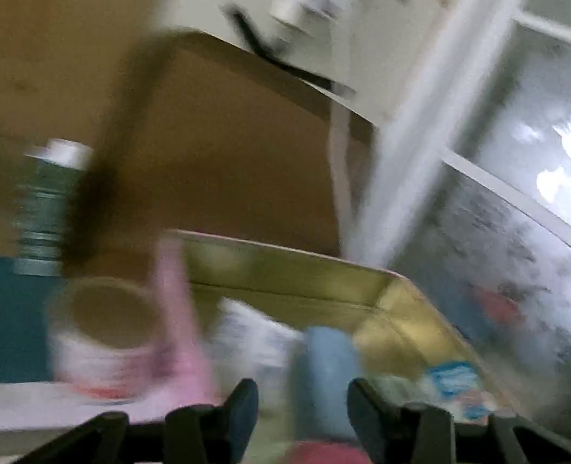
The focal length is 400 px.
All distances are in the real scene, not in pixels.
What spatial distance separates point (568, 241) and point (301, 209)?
1.139 feet

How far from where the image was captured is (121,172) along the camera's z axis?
1.279 feet

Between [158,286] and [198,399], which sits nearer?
[198,399]

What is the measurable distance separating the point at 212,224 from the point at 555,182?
433mm

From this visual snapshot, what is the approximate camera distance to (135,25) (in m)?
0.329

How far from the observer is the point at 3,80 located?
28.3 cm

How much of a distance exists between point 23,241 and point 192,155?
19.4 cm

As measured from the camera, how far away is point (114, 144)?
0.375 meters

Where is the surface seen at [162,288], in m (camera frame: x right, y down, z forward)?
(-0.093, 0.040, 0.289)

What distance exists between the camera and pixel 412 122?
0.554 meters

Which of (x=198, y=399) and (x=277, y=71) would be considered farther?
(x=277, y=71)

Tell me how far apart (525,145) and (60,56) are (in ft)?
1.806

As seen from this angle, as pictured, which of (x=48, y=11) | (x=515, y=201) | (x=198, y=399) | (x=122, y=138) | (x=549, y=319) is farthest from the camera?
(x=515, y=201)

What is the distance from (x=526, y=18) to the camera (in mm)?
453

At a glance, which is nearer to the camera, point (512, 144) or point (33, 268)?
point (33, 268)

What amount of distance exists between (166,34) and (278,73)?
0.437 feet

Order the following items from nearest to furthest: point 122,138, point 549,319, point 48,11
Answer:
point 48,11 → point 122,138 → point 549,319

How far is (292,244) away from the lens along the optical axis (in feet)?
1.778

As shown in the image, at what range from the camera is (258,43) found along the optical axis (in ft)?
1.345

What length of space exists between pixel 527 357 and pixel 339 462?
0.366 metres

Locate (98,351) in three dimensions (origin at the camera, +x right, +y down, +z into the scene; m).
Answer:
(-0.114, 0.068, 0.215)

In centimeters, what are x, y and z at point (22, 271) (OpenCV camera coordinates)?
(-25.2, 2.7, 32.3)

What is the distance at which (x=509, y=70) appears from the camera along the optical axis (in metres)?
0.482
